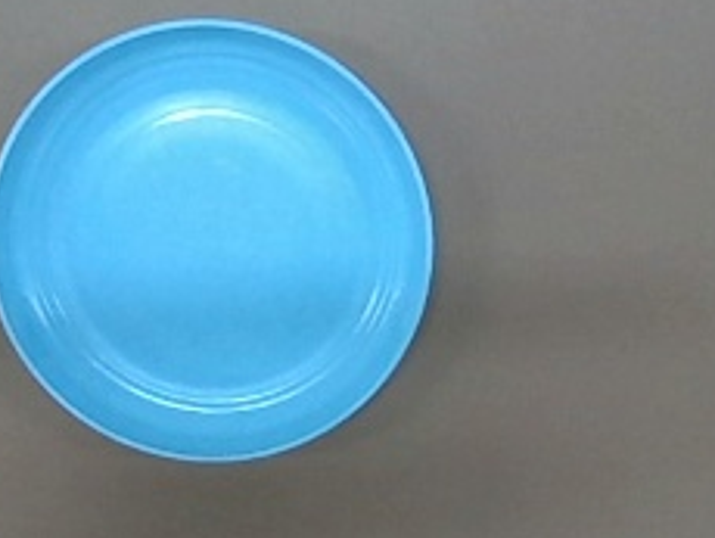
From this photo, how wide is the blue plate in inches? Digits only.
7.8

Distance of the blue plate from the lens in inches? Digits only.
21.5

